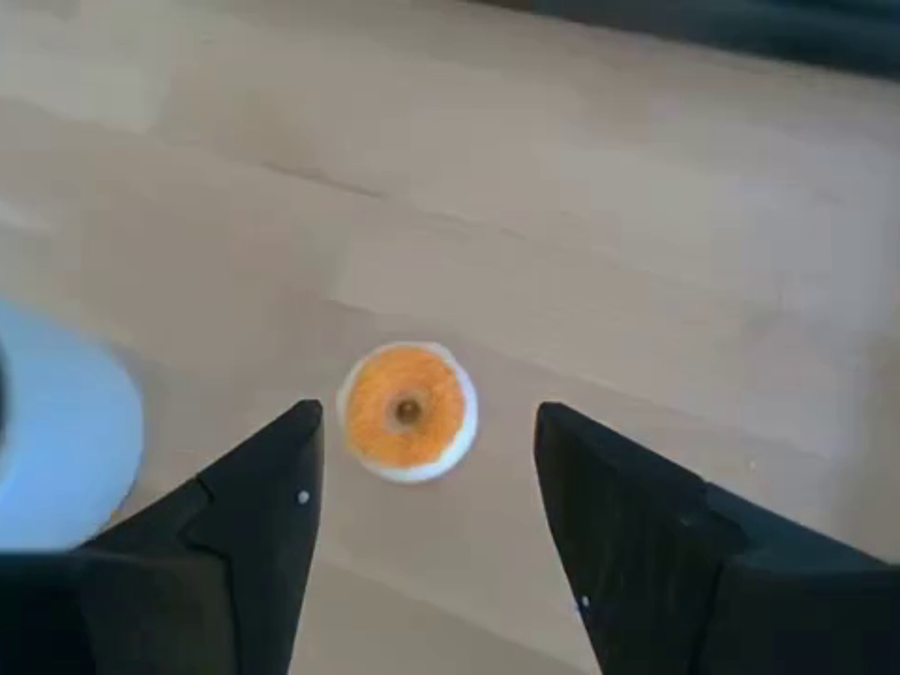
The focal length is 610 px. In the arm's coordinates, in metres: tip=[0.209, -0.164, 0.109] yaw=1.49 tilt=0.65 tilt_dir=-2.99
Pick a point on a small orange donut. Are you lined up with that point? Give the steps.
Small orange donut: pixel (407, 409)
Spot straight below the gripper: (468, 472)
Error right in the image ≈ -0.020 m
Error up in the image ≈ 0.021 m
Image right, in the arm's axes = (cos(yaw), sin(yaw)) = (cos(1.49), sin(1.49)) = (0.081, 0.997)
Image up, in the arm's axes = (-sin(yaw), cos(yaw)) = (-0.997, 0.081)
Move = error right × image right + error up × image up = -0.020 × (0.081, 0.997) + 0.021 × (-0.997, 0.081) = (-0.023, -0.018) m
New position = tip + move = (0.209, -0.164) + (-0.023, -0.018) = (0.186, -0.182) m
Distance to move = √((-0.023)² + (-0.018)²) = 0.029 m
Lined up (within 0.02 m)? 0.029 ≥ 0.02, so no
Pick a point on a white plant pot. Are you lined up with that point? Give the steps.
White plant pot: pixel (6, 441)
Spot straight below the gripper: (468, 472)
Error right in the image ≈ -0.124 m
Error up in the image ≈ 0.006 m
Image right, in the arm's axes = (cos(yaw), sin(yaw)) = (cos(1.49), sin(1.49)) = (0.081, 0.997)
Image up, in the arm's axes = (-sin(yaw), cos(yaw)) = (-0.997, 0.081)
Move = error right × image right + error up × image up = -0.124 × (0.081, 0.997) + 0.006 × (-0.997, 0.081) = (-0.016, -0.123) m
New position = tip + move = (0.209, -0.164) + (-0.016, -0.123) = (0.193, -0.287) m
Distance to move = √((-0.016)² + (-0.123)²) = 0.124 m
Lined up (within 0.02 m)? 0.124 ≥ 0.02, so no
